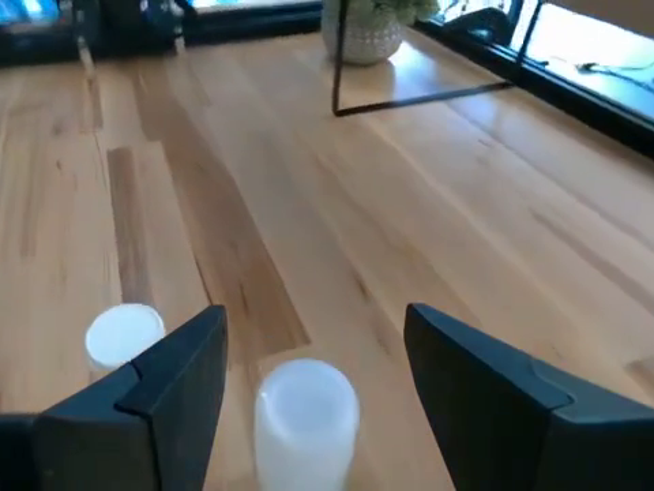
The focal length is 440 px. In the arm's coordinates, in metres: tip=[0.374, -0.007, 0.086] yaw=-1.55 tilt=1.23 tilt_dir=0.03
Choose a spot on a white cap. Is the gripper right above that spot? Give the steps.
White cap: at (126, 329)
Going straight down, the gripper lands at: (317, 402)
Gap right in the picture ≈ -0.064 m
Gap up in the picture ≈ 0.026 m
Picture right, in the arm's axes = (cos(yaw), sin(yaw)) = (cos(-1.55), sin(-1.55)) = (0.021, -1.000)
Picture up, in the arm's axes = (-sin(yaw), cos(yaw)) = (1.000, 0.021)
Move = gap right · picture right + gap up · picture up = -0.064 · (0.021, -1.000) + 0.026 · (1.000, 0.021) = (0.025, 0.065) m
New position = tip + move = (0.374, -0.007) + (0.025, 0.065) = (0.399, 0.058) m
Distance to move = √(0.025² + 0.065²) = 0.070 m
Lined up (within 0.02 m)? 0.070 ≥ 0.02, so no
